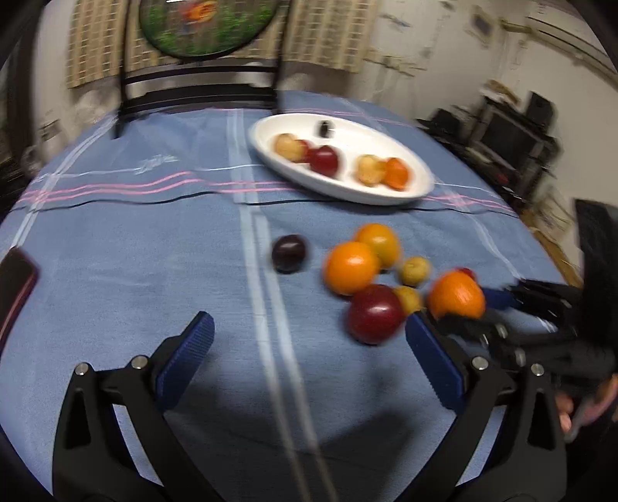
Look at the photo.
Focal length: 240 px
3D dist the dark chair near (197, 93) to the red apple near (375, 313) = 52 cm.
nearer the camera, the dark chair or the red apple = The red apple.
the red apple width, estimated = 4 cm.
